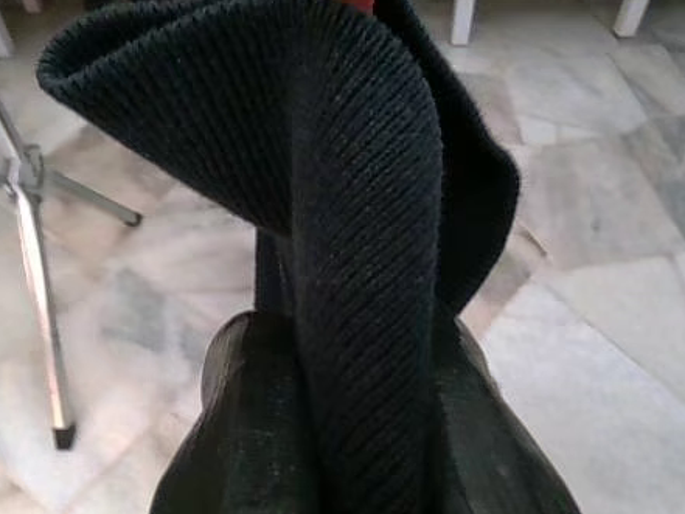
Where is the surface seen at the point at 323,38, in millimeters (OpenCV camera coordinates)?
(-2, -22, 65)

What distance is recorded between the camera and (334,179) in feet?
0.209

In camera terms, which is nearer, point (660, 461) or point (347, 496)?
point (347, 496)

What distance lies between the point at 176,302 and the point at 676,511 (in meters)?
0.764

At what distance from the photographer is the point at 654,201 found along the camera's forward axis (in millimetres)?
1173

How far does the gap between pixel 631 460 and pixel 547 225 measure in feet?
1.423

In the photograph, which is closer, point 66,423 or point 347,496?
point 347,496

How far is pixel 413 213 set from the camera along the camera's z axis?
63 mm

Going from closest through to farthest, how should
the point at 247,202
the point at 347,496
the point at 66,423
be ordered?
1. the point at 347,496
2. the point at 247,202
3. the point at 66,423

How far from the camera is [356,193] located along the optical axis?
0.063 m

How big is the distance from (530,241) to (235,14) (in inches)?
42.84

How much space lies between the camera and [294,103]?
69mm

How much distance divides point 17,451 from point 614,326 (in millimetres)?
895

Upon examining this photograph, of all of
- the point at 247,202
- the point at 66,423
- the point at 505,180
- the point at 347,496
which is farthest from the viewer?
the point at 66,423

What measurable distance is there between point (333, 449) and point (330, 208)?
0.024 meters

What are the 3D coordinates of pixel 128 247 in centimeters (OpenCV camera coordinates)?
(-37.9, -1.7, 109.0)

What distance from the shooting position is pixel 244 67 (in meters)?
0.069

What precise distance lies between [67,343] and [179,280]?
0.673ft

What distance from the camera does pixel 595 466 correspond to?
83.3cm

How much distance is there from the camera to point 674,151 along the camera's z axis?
1.269 metres

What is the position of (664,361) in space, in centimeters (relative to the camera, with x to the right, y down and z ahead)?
(47.1, 15.4, 94.4)

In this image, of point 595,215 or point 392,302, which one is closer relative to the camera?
point 392,302

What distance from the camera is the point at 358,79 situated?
0.209 ft
